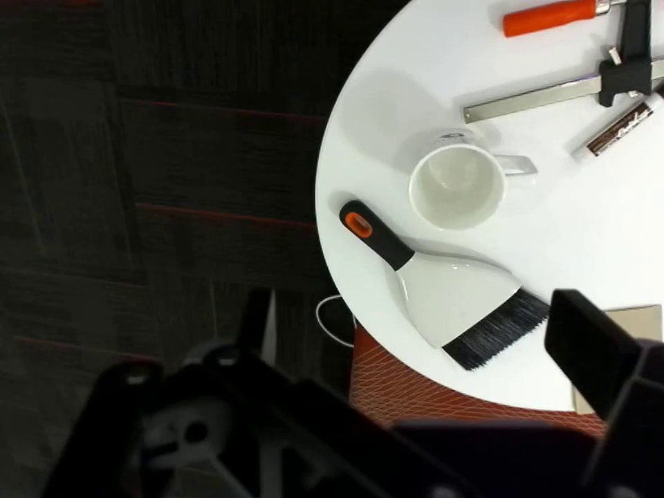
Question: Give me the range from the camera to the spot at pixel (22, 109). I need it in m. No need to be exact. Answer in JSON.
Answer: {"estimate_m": 1.44}

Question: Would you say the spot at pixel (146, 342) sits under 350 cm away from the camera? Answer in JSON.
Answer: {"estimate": true}

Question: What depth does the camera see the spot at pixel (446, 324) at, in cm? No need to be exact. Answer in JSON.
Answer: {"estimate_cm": 66}

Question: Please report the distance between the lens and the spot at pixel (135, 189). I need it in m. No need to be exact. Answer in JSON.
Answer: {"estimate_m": 1.52}

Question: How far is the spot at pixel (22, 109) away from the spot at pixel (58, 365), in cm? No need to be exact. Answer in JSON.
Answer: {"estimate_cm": 104}

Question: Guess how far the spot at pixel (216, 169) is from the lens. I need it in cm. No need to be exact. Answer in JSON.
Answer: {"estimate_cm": 145}

